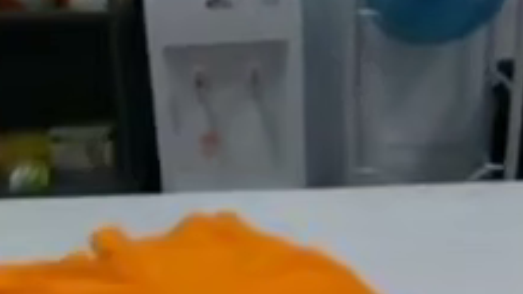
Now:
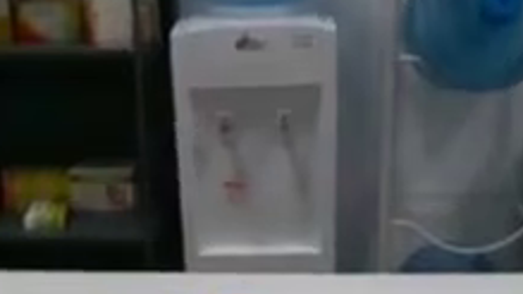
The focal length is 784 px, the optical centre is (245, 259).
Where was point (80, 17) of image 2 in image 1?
out of view
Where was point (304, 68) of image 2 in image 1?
[271, 24]
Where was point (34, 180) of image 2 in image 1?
[16, 142]
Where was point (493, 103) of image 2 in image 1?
[450, 56]
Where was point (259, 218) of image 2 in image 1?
[233, 169]
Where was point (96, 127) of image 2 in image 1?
[74, 90]
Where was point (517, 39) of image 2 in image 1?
out of view
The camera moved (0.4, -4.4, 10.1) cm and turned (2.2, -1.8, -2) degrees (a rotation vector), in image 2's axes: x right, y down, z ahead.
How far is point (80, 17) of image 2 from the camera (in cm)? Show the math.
Match in image 1: out of view, so can't triangulate
Depth by eye ~ 167.0 cm
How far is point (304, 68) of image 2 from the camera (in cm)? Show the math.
Match in image 1: (271, 24)
Lens distortion: small
Without the rotation = (271, 24) rotated by (-2.2, 1.8, 2) degrees = (303, 58)
Shift in y = 58 - 68 = -10 px
Pixels from centre = 58 - 259 = -201 px
Depth = (focal length * move down - pixels from centre * move ahead) / shift = (784 * (-4.4) - (-201) * 10.1) / (-10) = (-3449.6 - (-2030.1)) / (-10) = -1419.5 / (-10) = 141.9 cm
